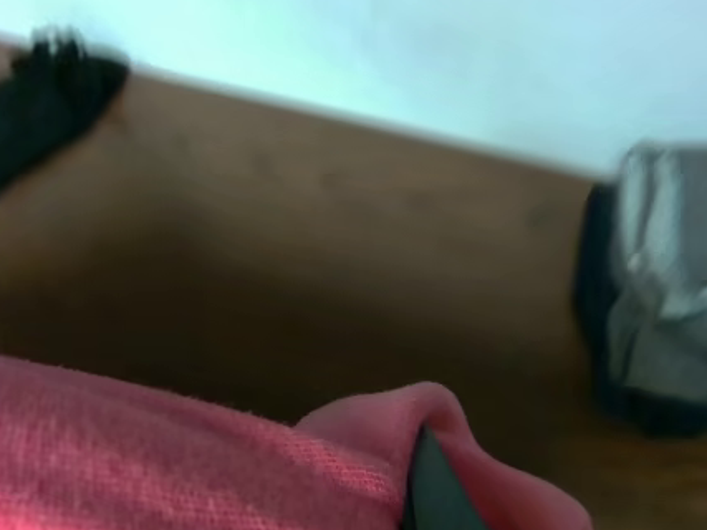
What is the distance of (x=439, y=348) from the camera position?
1.690 feet

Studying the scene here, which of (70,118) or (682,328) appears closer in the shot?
(682,328)

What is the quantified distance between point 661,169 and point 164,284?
497 millimetres

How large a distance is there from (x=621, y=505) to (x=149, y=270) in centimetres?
49.8

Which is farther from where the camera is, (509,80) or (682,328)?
(509,80)

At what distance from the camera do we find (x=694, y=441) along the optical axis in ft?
1.487

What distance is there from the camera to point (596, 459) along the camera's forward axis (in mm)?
451

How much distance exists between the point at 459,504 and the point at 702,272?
0.495 meters

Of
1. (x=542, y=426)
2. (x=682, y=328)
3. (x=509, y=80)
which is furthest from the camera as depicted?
(x=509, y=80)

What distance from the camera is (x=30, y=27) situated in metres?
0.777

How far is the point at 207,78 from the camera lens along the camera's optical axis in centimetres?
73.1

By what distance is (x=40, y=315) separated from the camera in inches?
21.78

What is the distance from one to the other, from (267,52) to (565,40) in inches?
13.68

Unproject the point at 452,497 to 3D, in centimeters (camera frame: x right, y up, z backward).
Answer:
(1.2, -2.8, -6.4)

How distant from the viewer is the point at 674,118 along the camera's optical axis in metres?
0.534

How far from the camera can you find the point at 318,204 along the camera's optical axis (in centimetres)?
62.1

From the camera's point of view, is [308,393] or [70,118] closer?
[308,393]

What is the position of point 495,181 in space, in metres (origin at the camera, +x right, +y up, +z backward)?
(0.170, 0.100, -0.631)

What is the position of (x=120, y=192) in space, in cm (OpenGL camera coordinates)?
(-27.2, 8.4, -64.1)

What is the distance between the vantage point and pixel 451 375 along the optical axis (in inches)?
19.66

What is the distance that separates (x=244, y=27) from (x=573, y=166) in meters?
0.427

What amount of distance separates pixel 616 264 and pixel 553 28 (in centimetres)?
23.5

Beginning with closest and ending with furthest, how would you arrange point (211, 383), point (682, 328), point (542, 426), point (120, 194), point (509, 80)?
point (682, 328)
point (542, 426)
point (211, 383)
point (509, 80)
point (120, 194)
